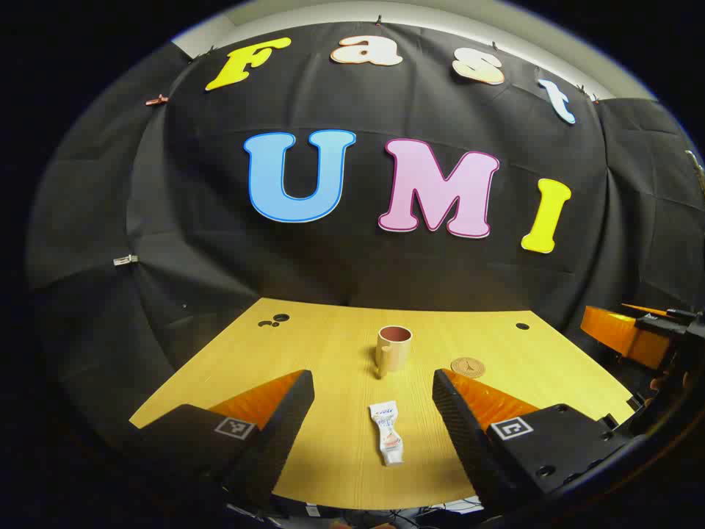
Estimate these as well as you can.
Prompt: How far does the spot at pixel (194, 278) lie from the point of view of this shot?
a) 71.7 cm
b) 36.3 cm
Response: a)

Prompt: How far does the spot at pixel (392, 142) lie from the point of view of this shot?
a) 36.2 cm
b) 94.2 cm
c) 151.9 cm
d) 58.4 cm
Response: d)

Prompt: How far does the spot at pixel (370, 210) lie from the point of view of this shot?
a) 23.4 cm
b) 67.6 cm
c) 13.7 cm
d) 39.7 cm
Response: b)

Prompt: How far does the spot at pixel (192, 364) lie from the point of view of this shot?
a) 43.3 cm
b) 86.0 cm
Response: a)

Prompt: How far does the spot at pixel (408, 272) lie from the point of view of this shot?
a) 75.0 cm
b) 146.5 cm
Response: a)

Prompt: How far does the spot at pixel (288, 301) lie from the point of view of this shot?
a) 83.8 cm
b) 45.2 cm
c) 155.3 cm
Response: a)

